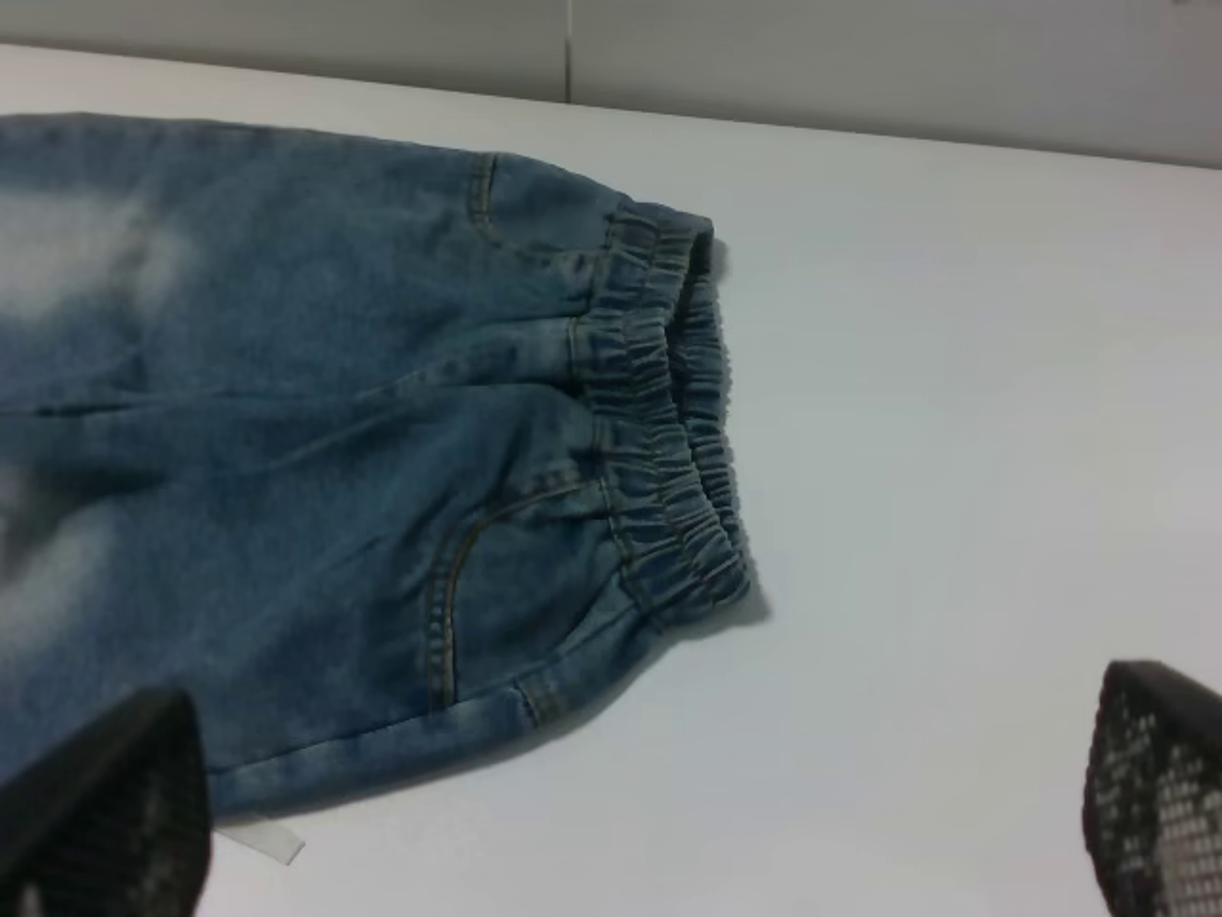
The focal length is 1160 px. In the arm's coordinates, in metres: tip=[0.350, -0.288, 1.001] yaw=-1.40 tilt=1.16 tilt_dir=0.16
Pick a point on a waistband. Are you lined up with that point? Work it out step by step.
Waistband: at (671, 440)
Where the gripper would land if lowered straight down: below the picture
Error right in the picture: about 0.042 m
Error up in the picture: about 0.276 m
Picture right, in the arm's axes = (cos(yaw), sin(yaw)) = (cos(-1.40), sin(-1.40)) = (0.170, -0.985)
Picture up, in the arm's axes = (-sin(yaw), cos(yaw)) = (0.985, 0.170)
Move = error right * picture right + error up * picture up = 0.042 * (0.170, -0.985) + 0.276 * (0.985, 0.170) = (0.279, 0.006) m
Target = tip + move = (0.350, -0.288) + (0.279, 0.006) = (0.629, -0.282) m
Distance to move = sqrt(0.279^2 + 0.006^2) = 0.279 m
Lined up (within 0.02 m)? 0.279 >= 0.02, so no
